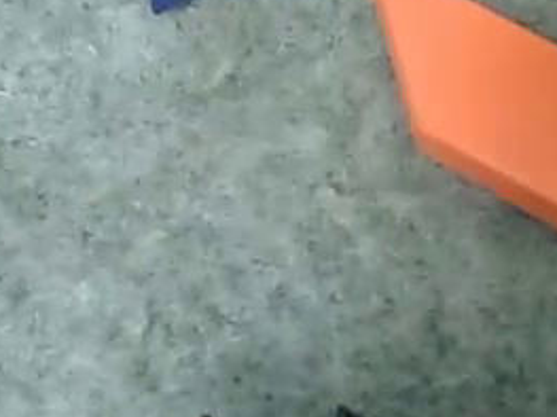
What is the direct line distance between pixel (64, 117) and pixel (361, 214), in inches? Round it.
It's about 2 in.

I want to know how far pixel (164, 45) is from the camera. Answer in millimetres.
About 177 mm.

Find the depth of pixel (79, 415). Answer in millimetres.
It's about 155 mm away.

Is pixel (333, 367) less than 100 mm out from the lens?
no

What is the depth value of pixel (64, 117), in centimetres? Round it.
Looks like 17 cm.

